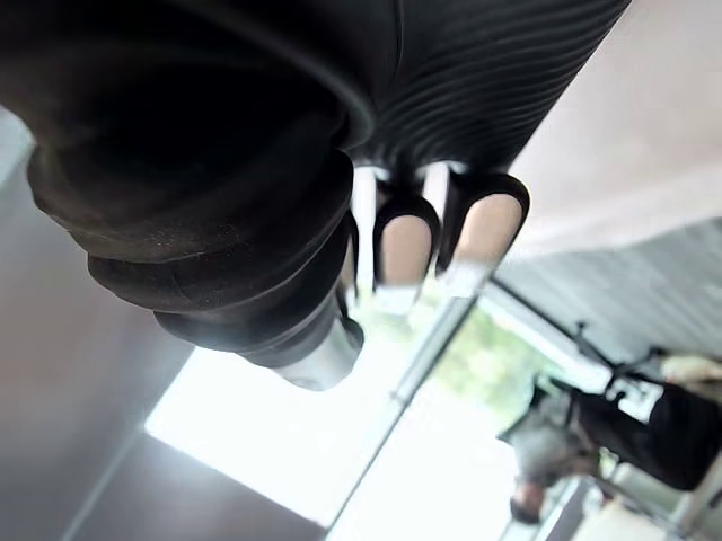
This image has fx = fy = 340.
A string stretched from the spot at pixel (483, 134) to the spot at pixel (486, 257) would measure 4 centimeters.
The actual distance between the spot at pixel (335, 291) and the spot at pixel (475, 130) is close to 5 centimeters.
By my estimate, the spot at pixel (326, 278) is 8 centimeters from the camera.
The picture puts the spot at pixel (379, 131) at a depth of 7 centimeters.
